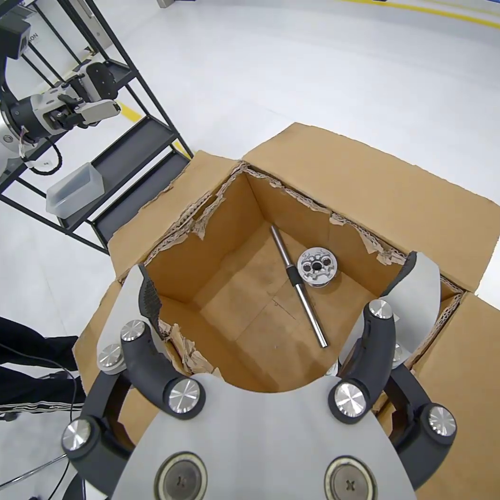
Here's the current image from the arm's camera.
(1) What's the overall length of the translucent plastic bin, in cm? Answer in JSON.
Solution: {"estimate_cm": 29.6}
